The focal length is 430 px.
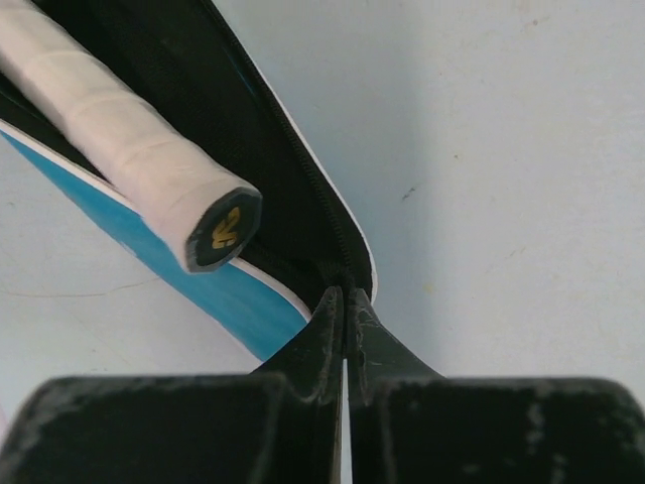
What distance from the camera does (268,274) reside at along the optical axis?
0.465 feet

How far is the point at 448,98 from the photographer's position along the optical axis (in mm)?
160

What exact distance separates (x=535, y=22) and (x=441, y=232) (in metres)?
0.082

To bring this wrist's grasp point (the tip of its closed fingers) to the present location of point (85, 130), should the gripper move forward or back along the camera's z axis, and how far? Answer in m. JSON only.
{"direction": "back", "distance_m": 0.025}

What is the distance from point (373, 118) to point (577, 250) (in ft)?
0.310

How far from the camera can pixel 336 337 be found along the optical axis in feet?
0.326

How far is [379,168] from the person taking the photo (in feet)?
0.604

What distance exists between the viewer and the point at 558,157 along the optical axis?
147mm

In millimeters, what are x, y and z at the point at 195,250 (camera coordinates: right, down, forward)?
(-33, 2, 114)

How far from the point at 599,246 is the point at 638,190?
0.023m

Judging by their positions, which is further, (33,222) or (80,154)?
(33,222)

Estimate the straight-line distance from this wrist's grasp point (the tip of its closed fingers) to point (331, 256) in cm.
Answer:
1.5

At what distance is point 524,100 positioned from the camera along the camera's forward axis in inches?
5.80

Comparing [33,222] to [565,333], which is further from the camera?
[33,222]

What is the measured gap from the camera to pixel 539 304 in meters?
0.166

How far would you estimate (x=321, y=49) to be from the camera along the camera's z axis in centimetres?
18.1

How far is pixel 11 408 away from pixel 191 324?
0.371 m

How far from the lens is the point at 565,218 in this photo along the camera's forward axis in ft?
0.498

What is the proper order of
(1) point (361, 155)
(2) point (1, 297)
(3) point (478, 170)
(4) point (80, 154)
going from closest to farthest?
(4) point (80, 154)
(3) point (478, 170)
(1) point (361, 155)
(2) point (1, 297)

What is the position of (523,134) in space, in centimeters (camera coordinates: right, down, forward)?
(7.2, -3.9, 15.1)

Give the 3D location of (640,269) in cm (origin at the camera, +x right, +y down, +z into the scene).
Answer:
(11.2, 1.0, 14.4)

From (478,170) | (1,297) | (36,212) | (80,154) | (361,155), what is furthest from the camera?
(1,297)

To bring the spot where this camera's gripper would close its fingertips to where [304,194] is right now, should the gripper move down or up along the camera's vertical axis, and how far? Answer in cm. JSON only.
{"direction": "up", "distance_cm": 3.6}

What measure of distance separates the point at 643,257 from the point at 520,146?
2.26 inches

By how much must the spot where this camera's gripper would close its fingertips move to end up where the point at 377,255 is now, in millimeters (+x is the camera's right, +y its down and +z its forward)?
(17, -12, 49)

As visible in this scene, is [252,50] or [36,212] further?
[36,212]

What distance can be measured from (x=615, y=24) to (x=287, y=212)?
0.398 ft
